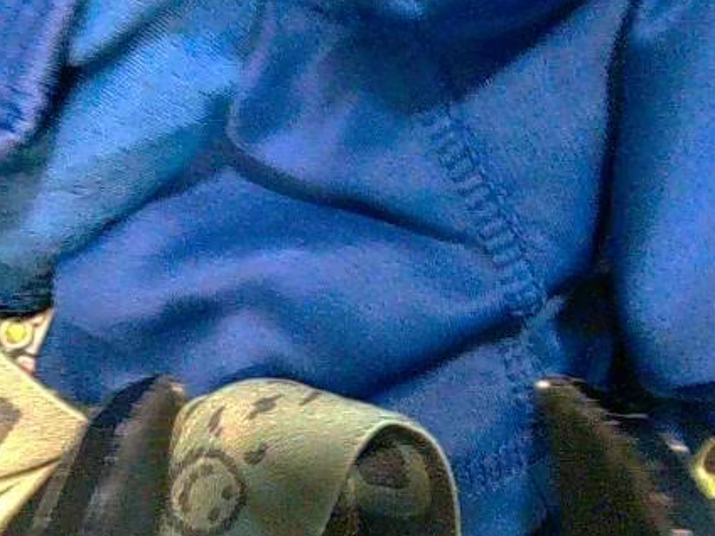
Give the depth of pixel (245,198) relative to the camera. Answer in mm. Digits only.

119

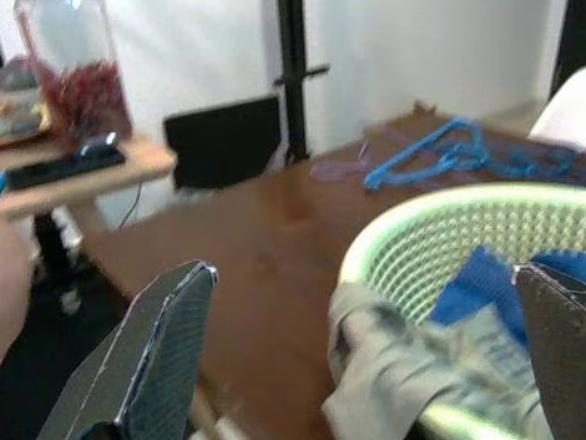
Give the depth of pixel (395,132) relative to the camera. Answer in mm. Digits only.

814

